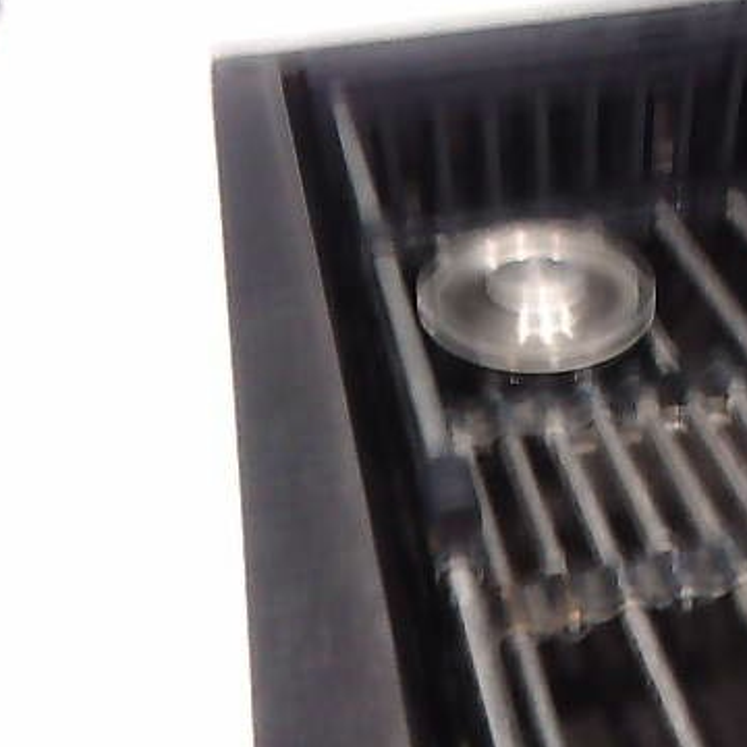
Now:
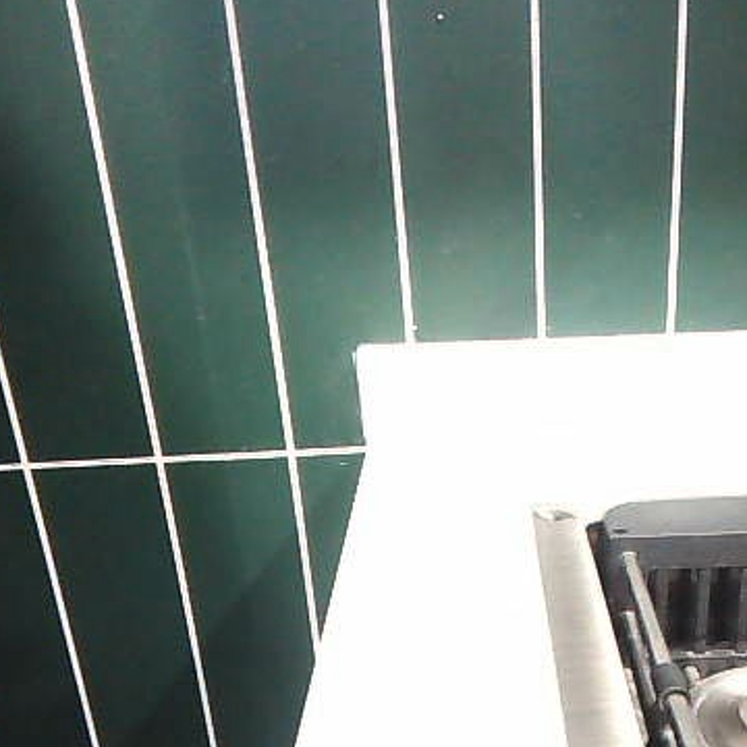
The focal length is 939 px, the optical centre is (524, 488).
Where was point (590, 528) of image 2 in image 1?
[287, 75]
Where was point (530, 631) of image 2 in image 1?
[194, 198]
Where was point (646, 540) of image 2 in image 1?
[358, 83]
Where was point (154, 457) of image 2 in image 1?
out of view
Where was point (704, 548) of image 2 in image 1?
[433, 89]
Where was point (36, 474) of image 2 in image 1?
out of view
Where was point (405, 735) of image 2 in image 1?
[11, 333]
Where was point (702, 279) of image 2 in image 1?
out of view
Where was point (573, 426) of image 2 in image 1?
out of view
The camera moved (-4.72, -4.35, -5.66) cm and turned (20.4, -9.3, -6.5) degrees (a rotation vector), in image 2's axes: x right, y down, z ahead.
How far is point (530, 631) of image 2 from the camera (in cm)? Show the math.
In image 1: (194, 198)
Lens distortion: small
Without the rotation = (194, 198) rotated by (-20.4, 9.3, 6.5) degrees = (383, 522)
Disparity in x = 383 − 530 = -147 px
Pixels from centre = 383 − 524 = -141 px
Depth = (focal length × move right − pixels from centre × move ahead) / disparity = (939 × (-4.72) − (-141) × (-5.66)) / (-147) = (-4432.08 − 798.06) / (-147) = -5230.14 / (-147) = 35.6 cm
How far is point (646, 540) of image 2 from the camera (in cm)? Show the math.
In image 1: (358, 83)
Lens distortion: small
Without the rotation = (358, 83) rotated by (-20.4, 9.3, 6.5) degrees = (545, 436)
Disparity in y = 436 − 540 = -104 px
Pixels from centre = 436 − 488 = -52 px
Depth = (focal length × move down − pixels from centre × move ahead) / disparity = (939 × (-4.35) − (-52) × (-5.66)) / (-104) = (-4084.65 − 294.32) / (-104) = -4378.97 / (-104) = 42.1 cm
